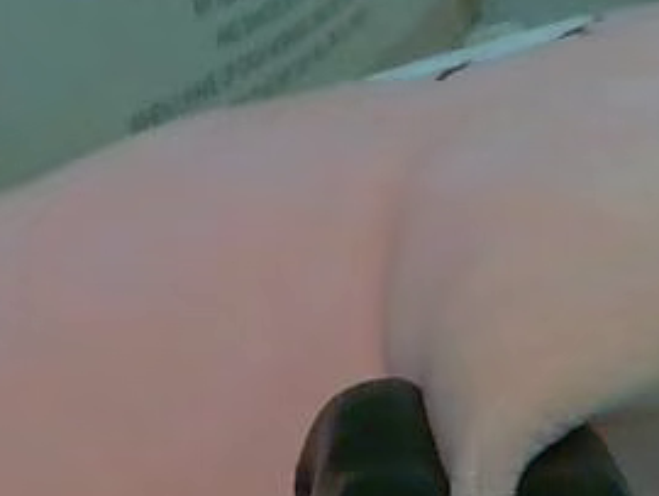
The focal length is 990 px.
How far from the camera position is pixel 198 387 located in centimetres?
12.8

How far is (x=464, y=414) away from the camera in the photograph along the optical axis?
76 millimetres

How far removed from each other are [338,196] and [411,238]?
0.029m

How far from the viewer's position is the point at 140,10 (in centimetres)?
55.1

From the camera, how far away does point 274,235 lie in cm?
14.6

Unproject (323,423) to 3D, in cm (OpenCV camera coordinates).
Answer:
(-0.1, 1.5, 8.3)

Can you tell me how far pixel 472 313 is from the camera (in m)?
0.092

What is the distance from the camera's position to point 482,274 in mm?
99

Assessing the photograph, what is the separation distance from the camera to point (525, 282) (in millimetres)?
94

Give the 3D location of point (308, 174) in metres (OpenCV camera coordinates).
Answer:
(-0.003, -0.011, 0.157)

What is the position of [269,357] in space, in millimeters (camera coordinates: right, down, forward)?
(-8, 14, 127)

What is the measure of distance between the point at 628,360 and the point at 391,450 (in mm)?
25

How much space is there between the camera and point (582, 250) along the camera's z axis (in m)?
0.099

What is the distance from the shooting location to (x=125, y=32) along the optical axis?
0.539m

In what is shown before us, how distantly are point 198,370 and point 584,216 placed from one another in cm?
5.4
